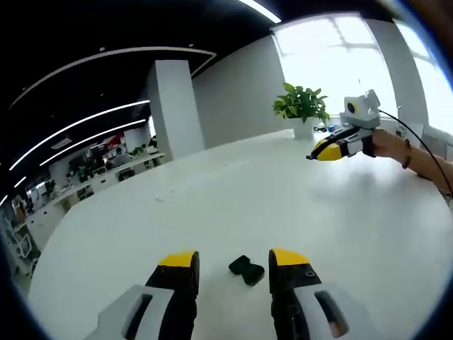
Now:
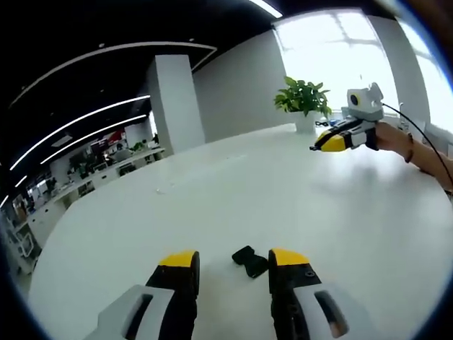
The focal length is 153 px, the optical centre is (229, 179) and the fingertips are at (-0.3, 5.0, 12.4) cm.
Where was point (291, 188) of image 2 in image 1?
[288, 196]
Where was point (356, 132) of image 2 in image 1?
[353, 140]
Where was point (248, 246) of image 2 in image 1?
[244, 255]
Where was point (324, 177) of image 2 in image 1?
[322, 184]
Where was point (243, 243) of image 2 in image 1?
[239, 253]
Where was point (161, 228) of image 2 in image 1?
[160, 234]
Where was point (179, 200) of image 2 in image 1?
[177, 207]
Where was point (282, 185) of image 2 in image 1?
[279, 193]
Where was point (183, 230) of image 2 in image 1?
[182, 237]
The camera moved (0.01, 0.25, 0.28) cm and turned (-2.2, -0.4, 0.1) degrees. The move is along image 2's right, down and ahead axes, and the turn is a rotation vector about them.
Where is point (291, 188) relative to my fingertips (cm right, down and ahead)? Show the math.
Match in image 1: (288, 196)
Lens distortion: small
With the camera's turn undone = (288, 196) rotated by (2.2, 0.4, -0.1) degrees = (289, 190)
Parallax in x = 289 - 291 = -2 px, too small to triangulate
Estimated depth ≈ 21.6 cm
Right of the camera ≈ 9.4 cm
Down from the camera ≈ 1.3 cm
Offset = (right, down, depth) - fingertips = (9.4, 1.3, 21.6) - (-0.3, 5.0, 12.4) = (9.7, -3.7, 9.2) cm
Between the fingers? no
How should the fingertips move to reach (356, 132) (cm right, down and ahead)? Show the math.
Match in image 1: (353, 140)
Lens distortion: too large to triangulate
Estimated depth ≈ 17.2 cm
Right of the camera ≈ 20.5 cm
Down from the camera ≈ -7.6 cm
Offset = (right, down, depth) - fingertips = (20.5, -7.6, 17.2) - (-0.3, 5.0, 12.4) = (20.8, -12.6, 4.8) cm
Between the fingers? no
